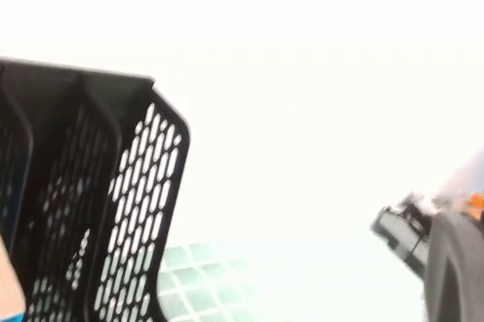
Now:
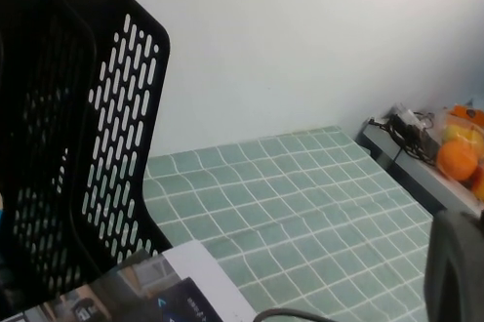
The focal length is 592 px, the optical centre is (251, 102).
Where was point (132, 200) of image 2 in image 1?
[147, 295]
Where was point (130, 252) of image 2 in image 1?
out of view
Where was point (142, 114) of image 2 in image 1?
[161, 205]
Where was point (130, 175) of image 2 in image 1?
[146, 268]
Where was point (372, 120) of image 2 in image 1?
[388, 208]
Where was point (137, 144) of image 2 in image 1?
[154, 236]
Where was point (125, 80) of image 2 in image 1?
[145, 170]
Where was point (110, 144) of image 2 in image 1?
[127, 236]
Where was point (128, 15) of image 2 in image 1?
[151, 106]
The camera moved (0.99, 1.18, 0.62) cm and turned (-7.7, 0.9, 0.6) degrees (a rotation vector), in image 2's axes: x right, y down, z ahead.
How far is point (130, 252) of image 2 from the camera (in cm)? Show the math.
Same point in image 1: out of view, so can't triangulate
Depth by eye ≈ 58.0 cm
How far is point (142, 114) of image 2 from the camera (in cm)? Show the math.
Same point in image 1: (161, 205)
Lens distortion: small
Without the rotation = (161, 205) rotated by (7.7, -0.9, -0.6) degrees = (153, 126)
Parallax in y = 126 - 114 = 12 px
Pixels from centre = 126 - 102 = 24 px
Depth = (focal length × move down - pixels from centre × move ahead) / parallax = (592 × 1.18 - 24 × 0.62) / 12 = (698.56 - 14.88) / 12 = 683.68 / 12 = 57.0 cm
